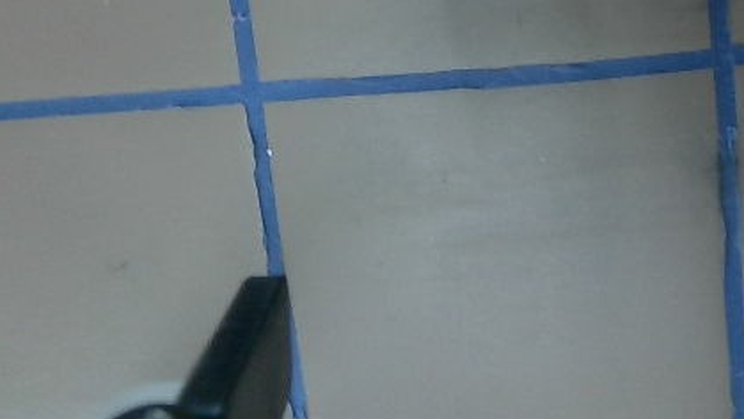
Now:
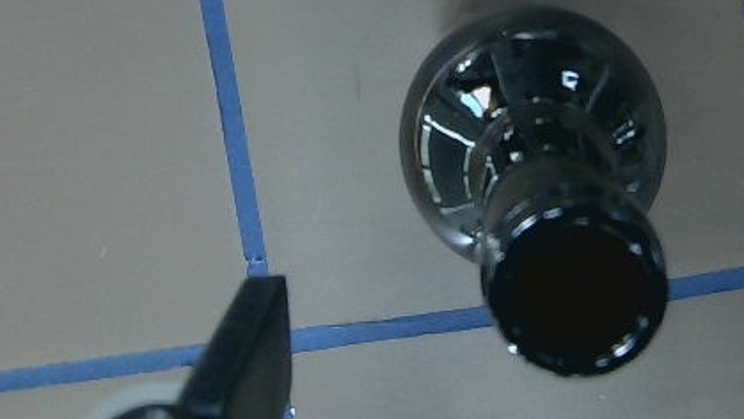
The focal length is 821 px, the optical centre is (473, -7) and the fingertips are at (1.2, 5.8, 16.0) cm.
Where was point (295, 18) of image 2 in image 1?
out of view
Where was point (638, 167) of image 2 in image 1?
out of view
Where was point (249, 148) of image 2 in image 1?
out of view
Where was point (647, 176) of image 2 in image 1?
out of view
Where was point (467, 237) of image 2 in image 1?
out of view
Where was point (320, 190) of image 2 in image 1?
out of view
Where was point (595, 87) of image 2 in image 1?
out of view
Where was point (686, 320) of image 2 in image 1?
[619, 96]
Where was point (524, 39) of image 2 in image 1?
out of view
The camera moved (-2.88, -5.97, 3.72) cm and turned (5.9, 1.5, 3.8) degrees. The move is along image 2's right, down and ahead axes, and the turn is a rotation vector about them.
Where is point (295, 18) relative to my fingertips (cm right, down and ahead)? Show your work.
Match in image 1: out of view, so can't triangulate
Depth by eye ≈ 37.2 cm
Right of the camera = (x - centre x) * depth / focal length = (295 - 473) * 37.2 / 821 = -8.1 cm
Down from the camera = (y - centre y) * depth / focal length = (18 - (-7)) * 37.2 / 821 = 1.1 cm
From the fingertips = (right, down, depth) - fingertips = (-8.1, 1.1, 37.2) - (1.2, 5.8, 16.0) = (-9.3, -4.7, 21.2) cm
Between the fingers? no
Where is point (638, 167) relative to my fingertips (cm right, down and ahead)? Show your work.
Match in image 1: out of view, so can't triangulate
Depth by eye ≈ 21.9 cm
Right of the camera = (x - centre x) * depth / focal length = (638 - 473) * 21.9 / 821 = 4.4 cm
Down from the camera = (y - centre y) * depth / focal length = (167 - (-7)) * 21.9 / 821 = 4.6 cm
From the fingertips = (right, down, depth) - fingertips = (4.4, 4.6, 21.9) - (1.2, 5.8, 16.0) = (3.2, -1.2, 5.9) cm
Between the fingers? no
